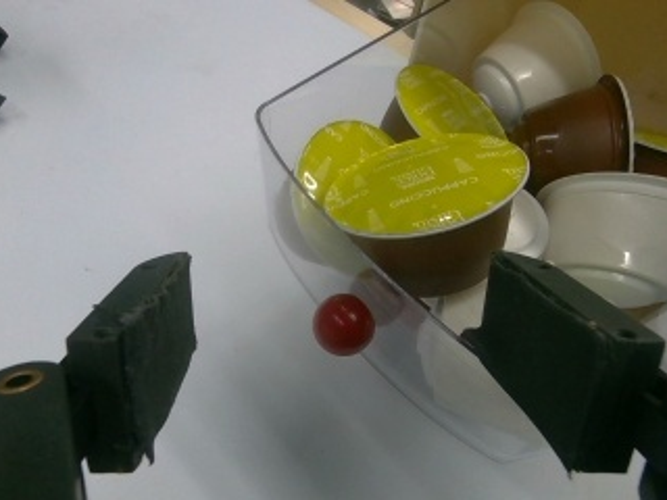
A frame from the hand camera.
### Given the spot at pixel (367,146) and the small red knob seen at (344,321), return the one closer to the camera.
The small red knob seen at (344,321).

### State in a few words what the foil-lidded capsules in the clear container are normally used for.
Making coffee drinks

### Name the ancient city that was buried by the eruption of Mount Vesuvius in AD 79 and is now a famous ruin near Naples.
Pompeii

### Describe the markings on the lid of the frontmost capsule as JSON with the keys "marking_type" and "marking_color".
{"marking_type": "printed text and small graphics", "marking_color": "white"}

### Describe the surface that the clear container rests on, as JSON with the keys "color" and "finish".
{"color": "white", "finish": "smooth"}

